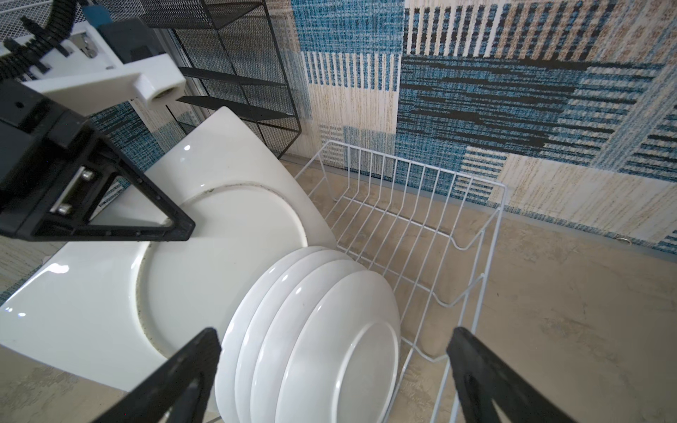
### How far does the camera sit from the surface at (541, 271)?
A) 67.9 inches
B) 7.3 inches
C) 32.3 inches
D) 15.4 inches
D) 15.4 inches

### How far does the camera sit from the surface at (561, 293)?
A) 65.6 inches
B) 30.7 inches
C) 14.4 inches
C) 14.4 inches

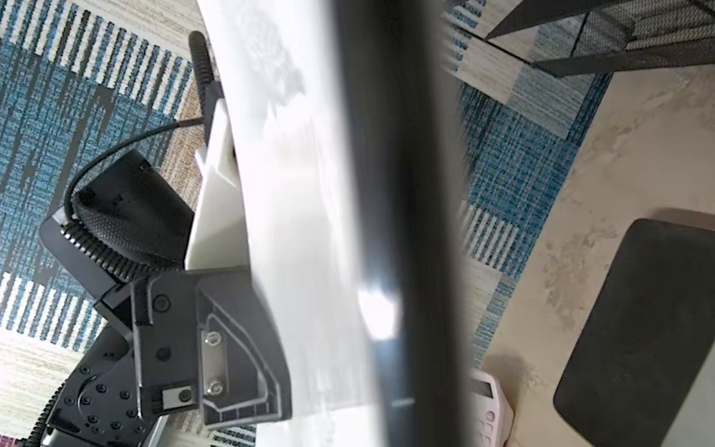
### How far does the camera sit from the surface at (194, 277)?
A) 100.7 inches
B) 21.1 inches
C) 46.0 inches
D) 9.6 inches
D) 9.6 inches

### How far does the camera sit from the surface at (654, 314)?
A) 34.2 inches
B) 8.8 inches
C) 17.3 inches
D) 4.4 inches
C) 17.3 inches

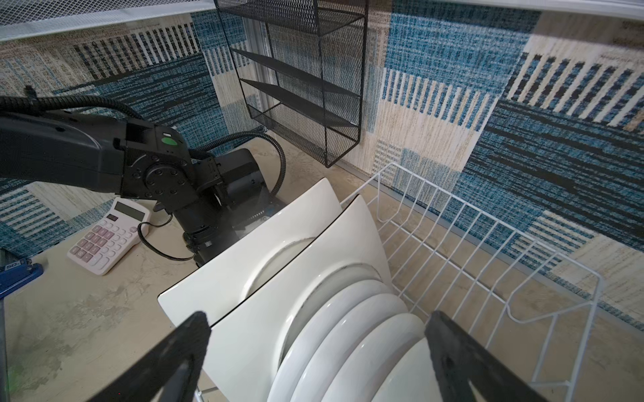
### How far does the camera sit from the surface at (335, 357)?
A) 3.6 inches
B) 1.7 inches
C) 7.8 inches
C) 7.8 inches

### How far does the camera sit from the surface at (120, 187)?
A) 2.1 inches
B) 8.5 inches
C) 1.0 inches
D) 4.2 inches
B) 8.5 inches

